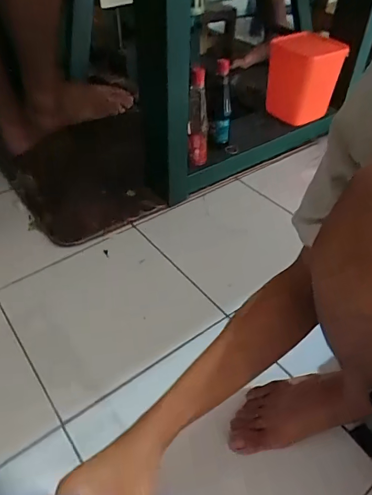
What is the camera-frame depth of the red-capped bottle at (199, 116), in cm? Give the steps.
Edges: (198, 65), (198, 167)
Physical size across the view ≈ 20.7 cm
Size in the image = 167 - 65 = 102 px
Focal length ≈ 400 px
Depth = focal length · physical size / size in the image = 400 · 20.7 / 102 = 81.2 cm
